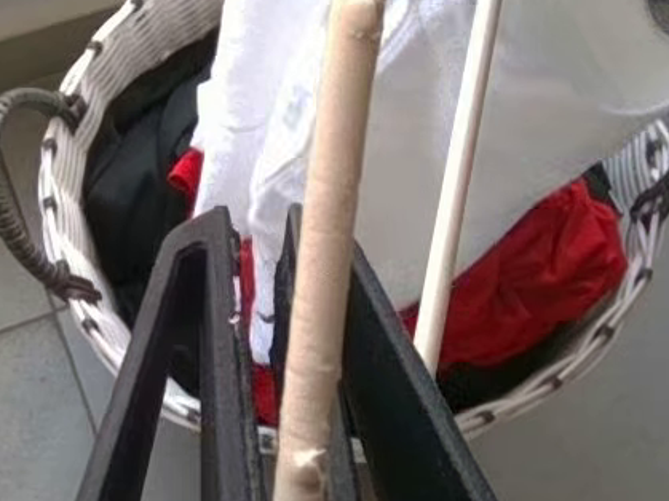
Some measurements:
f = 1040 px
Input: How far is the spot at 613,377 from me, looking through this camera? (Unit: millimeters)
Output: 1034
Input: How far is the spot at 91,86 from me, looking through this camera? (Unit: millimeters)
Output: 681
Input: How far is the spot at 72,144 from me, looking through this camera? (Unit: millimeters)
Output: 677
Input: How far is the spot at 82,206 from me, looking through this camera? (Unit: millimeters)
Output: 688
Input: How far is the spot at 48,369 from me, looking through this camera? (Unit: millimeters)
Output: 939
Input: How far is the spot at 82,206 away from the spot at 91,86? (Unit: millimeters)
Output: 80
